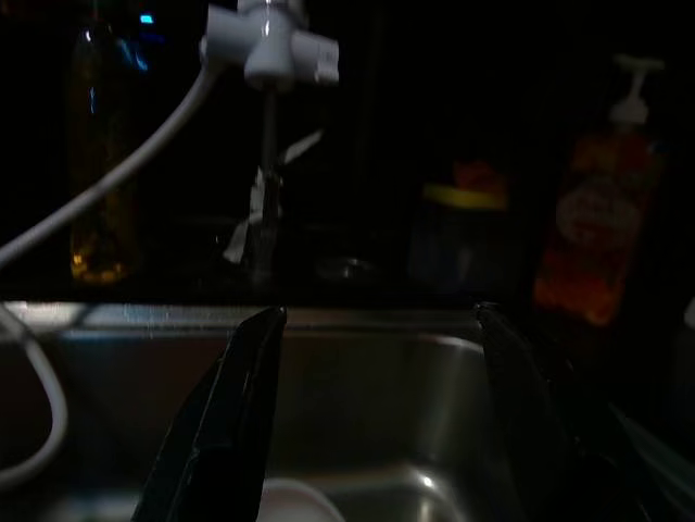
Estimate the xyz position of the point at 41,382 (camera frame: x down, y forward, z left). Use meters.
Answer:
(0.109, 0.364, 0.253)

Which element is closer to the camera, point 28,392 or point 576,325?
point 28,392

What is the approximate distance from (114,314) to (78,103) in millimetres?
188

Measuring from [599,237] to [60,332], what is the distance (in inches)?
20.69

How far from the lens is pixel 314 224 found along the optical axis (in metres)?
0.532

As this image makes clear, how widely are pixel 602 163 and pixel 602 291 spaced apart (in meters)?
0.133

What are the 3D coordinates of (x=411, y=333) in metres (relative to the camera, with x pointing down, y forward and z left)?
(0.088, 0.474, -0.069)

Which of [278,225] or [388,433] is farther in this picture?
[388,433]

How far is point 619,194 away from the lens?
0.447m

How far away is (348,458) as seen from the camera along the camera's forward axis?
1.569ft

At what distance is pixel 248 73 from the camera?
0.270 meters

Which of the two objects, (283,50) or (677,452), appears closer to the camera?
(283,50)

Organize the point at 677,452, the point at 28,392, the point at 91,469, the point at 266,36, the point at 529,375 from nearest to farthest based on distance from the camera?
1. the point at 529,375
2. the point at 266,36
3. the point at 677,452
4. the point at 28,392
5. the point at 91,469

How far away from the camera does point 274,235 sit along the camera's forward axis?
1.402ft

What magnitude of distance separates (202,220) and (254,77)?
0.255m

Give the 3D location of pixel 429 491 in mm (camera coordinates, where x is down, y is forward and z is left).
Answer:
(257, 469, -88)

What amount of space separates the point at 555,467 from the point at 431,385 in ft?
1.372

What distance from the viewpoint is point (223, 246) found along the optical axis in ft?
1.651

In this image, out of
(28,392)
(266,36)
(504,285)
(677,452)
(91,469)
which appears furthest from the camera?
(504,285)

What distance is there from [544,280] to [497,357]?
443 mm

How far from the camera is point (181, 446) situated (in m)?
0.065

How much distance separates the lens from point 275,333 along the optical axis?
0.093 meters

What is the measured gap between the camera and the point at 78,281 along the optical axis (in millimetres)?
416
